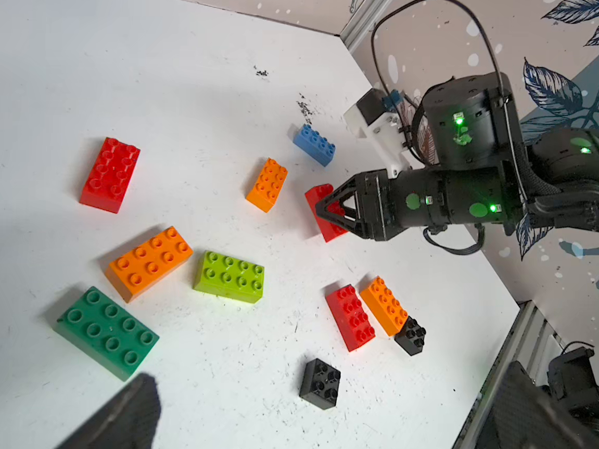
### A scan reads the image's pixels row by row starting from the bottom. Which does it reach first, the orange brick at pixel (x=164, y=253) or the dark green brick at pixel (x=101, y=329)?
The dark green brick.

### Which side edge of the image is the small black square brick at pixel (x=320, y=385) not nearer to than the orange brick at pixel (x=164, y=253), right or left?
Left.

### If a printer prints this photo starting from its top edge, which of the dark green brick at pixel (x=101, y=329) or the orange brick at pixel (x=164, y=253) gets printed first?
The orange brick.

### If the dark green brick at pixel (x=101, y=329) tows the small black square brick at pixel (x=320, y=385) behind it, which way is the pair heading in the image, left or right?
Left.

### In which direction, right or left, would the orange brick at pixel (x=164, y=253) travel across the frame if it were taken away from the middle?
Left.

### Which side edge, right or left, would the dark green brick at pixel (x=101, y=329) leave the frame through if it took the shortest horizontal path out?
Left.

